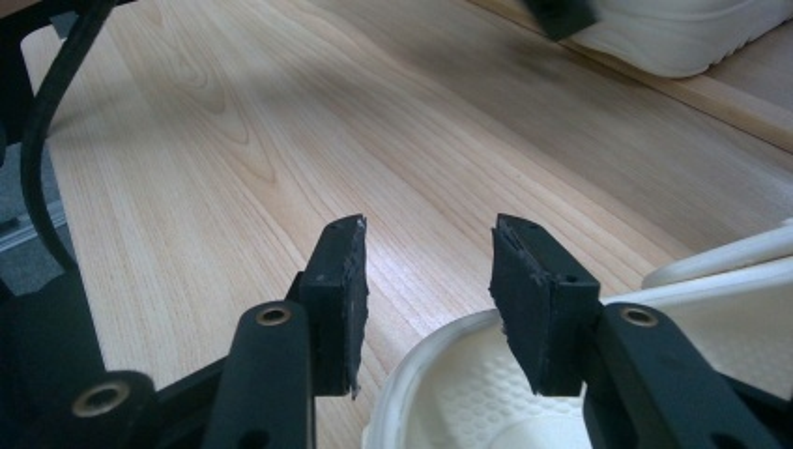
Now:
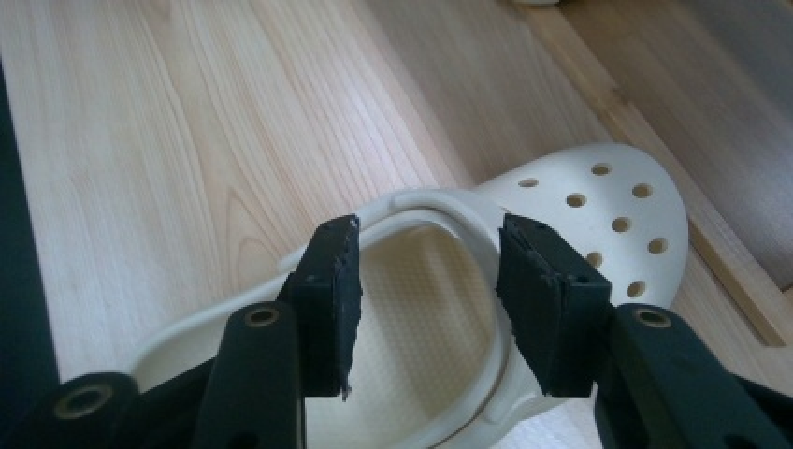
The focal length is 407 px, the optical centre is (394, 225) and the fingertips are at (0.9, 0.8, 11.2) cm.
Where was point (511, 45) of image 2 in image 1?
[677, 125]
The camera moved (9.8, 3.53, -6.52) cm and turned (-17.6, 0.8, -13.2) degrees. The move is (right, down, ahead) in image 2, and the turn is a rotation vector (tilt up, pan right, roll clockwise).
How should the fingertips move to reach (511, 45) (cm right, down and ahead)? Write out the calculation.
In image 1: (677, 125)
Lens distortion: small
With the camera's turn undone = (677, 125) rotated by (17.6, -0.8, 13.2) degrees = (730, 58)
Shift in x = 730 - 511 = 219 px
Pixels from centre = 730 - 394 = 336 px
Depth = (focal length × move right - pixels from centre × move ahead) / shift = (407 × 9.8 - 336 × (-6.52)) / 219 = (3988.6 - (-2190.72)) / 219 = 6179.32 / 219 = 28.2 cm
Right of the camera = (x - centre x) × depth / focal length = (511 - 394) × 28.2 / 407 = 8.1 cm
Down from the camera = (y - centre y) × depth / focal length = (45 - 225) × 28.2 / 407 = -12.5 cm
From the fingertips = (right, down, depth) - fingertips = (8.1, -12.5, 28.2) - (0.9, 0.8, 11.2) = (7.2, -13.3, 17.0) cm
Is that point where the fingertips would close? no
